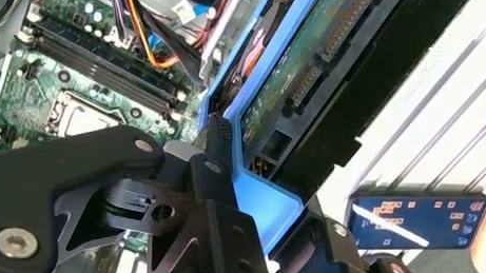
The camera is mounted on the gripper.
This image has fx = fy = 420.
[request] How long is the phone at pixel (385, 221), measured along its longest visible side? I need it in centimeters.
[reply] 16.2 centimeters
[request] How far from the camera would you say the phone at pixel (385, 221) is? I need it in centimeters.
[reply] 49.2 centimeters
